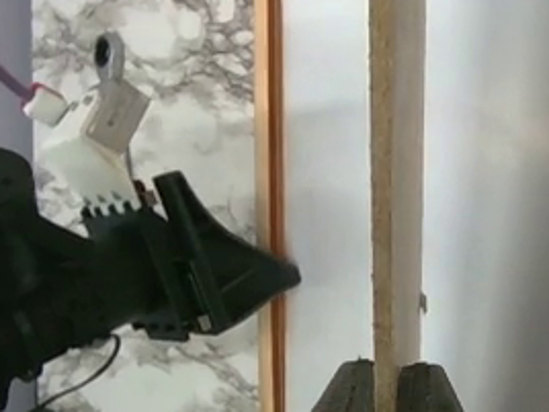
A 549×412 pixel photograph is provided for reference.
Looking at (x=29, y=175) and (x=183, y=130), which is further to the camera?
(x=183, y=130)

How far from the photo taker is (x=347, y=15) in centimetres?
53.3

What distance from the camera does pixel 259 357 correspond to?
23.19 inches

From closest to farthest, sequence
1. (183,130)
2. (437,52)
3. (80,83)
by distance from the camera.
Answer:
(437,52) → (183,130) → (80,83)

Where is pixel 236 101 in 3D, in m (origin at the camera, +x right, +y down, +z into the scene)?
(-0.026, -0.076, 0.618)

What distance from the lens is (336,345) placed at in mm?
543

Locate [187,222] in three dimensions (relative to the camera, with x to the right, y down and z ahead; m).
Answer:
(-0.049, 0.010, 0.487)

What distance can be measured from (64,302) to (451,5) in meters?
0.271

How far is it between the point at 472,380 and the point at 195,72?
332 mm

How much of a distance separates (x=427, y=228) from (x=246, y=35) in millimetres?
215

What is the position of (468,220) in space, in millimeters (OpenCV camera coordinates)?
(113, 8, 462)

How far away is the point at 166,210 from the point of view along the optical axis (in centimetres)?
49.0

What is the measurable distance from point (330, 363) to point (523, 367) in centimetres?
14.7

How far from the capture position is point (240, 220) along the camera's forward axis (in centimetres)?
61.6

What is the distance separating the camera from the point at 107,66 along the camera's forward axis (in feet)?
2.370

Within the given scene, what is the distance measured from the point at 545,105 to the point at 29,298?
285 mm

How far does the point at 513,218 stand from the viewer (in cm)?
44.0

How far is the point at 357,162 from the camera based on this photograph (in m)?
0.528

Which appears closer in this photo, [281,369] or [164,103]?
[281,369]

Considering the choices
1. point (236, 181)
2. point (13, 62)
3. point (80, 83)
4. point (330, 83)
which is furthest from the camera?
point (13, 62)

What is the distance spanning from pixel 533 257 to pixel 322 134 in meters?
0.180

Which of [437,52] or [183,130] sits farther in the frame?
[183,130]

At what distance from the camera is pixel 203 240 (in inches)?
19.40
